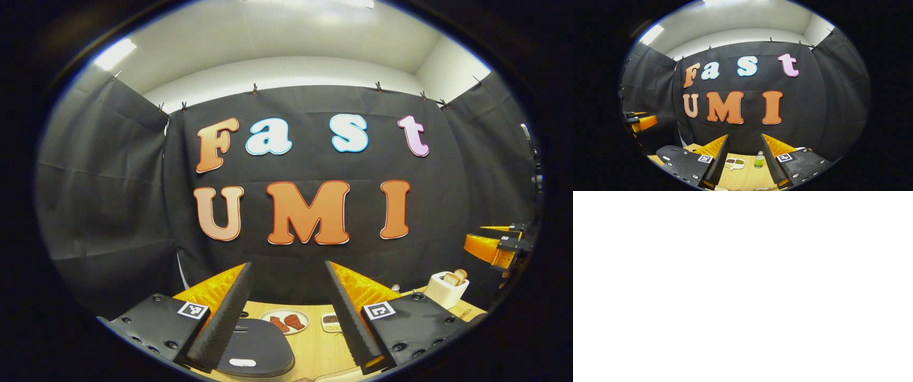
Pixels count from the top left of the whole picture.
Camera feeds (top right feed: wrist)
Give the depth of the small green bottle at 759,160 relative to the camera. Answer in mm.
399mm
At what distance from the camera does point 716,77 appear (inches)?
30.5in
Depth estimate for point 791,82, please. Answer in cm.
67.5cm
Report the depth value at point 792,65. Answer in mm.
686mm
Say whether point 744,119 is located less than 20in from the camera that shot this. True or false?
false
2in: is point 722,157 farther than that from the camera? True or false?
true
